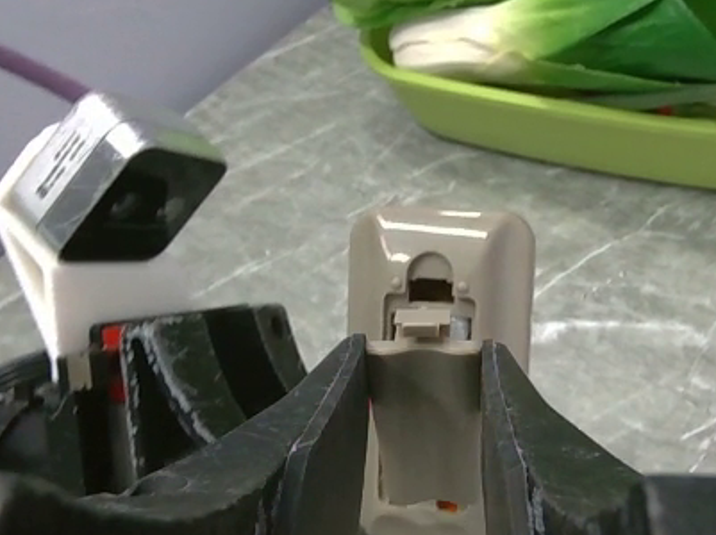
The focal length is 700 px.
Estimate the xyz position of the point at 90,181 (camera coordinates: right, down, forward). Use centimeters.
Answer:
(-6.6, -2.1, 18.3)

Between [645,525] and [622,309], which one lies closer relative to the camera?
[645,525]

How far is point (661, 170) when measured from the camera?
44.3cm

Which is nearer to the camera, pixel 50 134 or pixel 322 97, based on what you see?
pixel 50 134

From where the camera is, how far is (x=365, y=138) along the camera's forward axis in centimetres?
56.9

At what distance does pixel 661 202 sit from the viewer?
456 millimetres

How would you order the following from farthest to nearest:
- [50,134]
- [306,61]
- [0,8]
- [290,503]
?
[306,61]
[0,8]
[50,134]
[290,503]

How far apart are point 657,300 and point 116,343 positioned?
336mm

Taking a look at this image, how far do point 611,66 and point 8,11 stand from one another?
0.445 metres

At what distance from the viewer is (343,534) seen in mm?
109

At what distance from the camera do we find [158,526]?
4.5cm

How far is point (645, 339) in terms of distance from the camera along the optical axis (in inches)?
15.90

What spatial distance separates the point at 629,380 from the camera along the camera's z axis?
393mm

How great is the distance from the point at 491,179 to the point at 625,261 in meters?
0.120

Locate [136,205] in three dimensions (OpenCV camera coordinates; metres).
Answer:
(-0.058, -0.016, 0.195)

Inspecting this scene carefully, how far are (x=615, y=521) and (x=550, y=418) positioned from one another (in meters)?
0.061

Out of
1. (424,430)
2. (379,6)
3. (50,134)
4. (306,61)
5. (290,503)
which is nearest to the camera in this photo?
(290,503)

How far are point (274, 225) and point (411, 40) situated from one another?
0.171 metres

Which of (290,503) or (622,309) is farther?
(622,309)

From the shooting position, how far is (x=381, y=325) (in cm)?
18.3

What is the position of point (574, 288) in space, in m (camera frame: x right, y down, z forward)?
(0.139, 0.013, 0.438)

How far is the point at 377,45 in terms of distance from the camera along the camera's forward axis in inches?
19.93

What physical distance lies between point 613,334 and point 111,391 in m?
0.311
